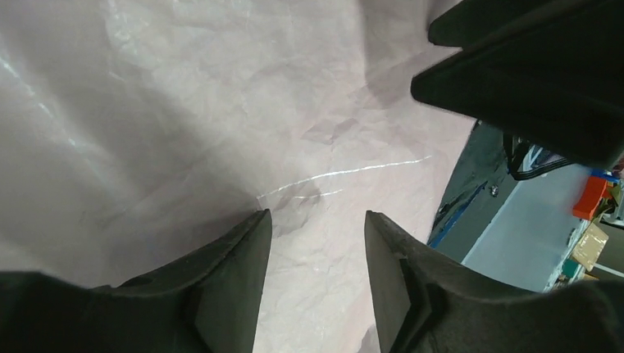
Could you figure out which of the point at [510, 315] and the point at [56, 27] is farther away?
=> point at [56, 27]
Let me know how far beyond the point at [344, 351] the point at [425, 234] sits along the viewing direction. Give it in cm. Digits only.
=> 3.4
I need to know: is the point at [598, 0] over 5 centimeters from the camera? (Y/N)
=> Y.
Tell me how far into the scene the point at [10, 67] sits, measured from the camera. Give it in cm. Digits only.
=> 8.6
Taking 6 centimeters as the threshold, is the point at [92, 70] beyond it from the camera? (Y/N)
=> Y.
